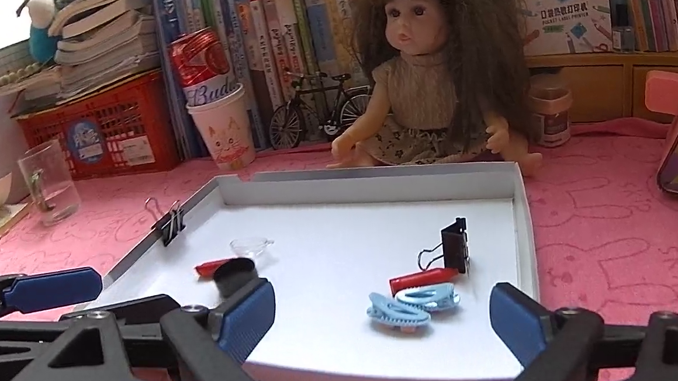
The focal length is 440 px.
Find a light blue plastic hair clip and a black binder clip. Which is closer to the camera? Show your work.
Light blue plastic hair clip: pixel (386, 311), depth ≈ 25.0 cm
Black binder clip: pixel (455, 250), depth ≈ 28.2 cm
Compare the depths: 25.0 < 28.2
Closer: light blue plastic hair clip
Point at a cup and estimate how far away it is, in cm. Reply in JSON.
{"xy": [221, 121], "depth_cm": 50.5}
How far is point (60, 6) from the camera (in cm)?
56.9
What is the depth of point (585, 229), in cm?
31.2
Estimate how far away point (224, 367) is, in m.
0.068
